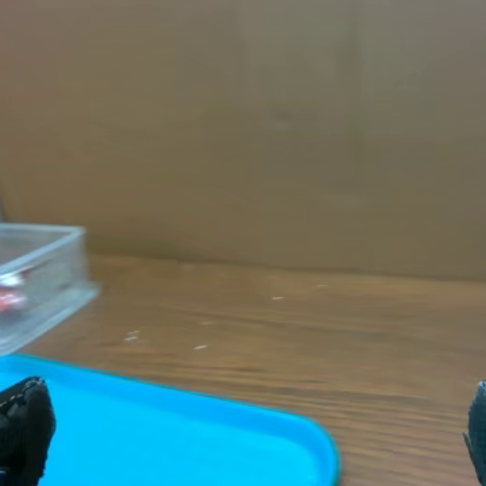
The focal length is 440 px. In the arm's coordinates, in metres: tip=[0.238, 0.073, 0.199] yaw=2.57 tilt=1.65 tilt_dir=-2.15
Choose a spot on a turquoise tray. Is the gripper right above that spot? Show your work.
Turquoise tray: pixel (130, 425)
Spot straight below the gripper: below the picture
Offset right in the picture ≈ -0.139 m
Offset up in the picture ≈ 0.235 m
Picture right, in the arm's axes = (cos(yaw), sin(yaw)) = (cos(2.57), sin(2.57)) = (-0.841, 0.541)
Picture up, in the arm's axes = (-sin(yaw), cos(yaw)) = (-0.541, -0.841)
Move = offset right * picture right + offset up * picture up = -0.139 * (-0.841, 0.541) + 0.235 * (-0.541, -0.841) = (-0.010, -0.273) m
New position = tip + move = (0.238, 0.073) + (-0.010, -0.273) = (0.228, -0.200) m
Distance to move = sqrt((-0.010)^2 + (-0.273)^2) = 0.273 m
Lined up (within 0.02 m)? 0.273 >= 0.02, so no
